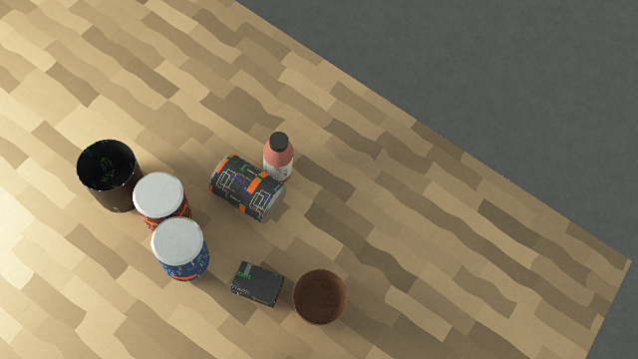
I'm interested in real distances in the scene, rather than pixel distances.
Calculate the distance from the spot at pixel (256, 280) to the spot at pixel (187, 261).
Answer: 12.4 centimeters
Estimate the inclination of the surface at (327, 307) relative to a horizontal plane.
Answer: 0 deg
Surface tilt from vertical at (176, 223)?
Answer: 88 deg
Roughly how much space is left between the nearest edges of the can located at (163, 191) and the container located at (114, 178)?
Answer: 1.4 centimeters
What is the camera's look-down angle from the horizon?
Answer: 66 deg
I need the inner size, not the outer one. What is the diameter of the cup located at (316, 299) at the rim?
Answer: 8.2 centimeters
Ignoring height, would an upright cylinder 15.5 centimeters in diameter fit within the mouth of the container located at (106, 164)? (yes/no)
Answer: no
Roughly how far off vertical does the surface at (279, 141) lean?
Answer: 90 deg
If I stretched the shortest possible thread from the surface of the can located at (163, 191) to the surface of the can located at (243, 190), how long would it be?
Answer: 3.9 centimeters
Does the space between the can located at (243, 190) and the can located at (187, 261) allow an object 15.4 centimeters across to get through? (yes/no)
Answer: no
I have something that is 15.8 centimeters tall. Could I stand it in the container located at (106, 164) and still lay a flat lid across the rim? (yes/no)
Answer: no
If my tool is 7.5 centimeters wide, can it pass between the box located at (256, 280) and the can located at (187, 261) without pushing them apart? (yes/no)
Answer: no
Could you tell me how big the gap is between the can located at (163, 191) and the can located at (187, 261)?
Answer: 0.5 centimeters
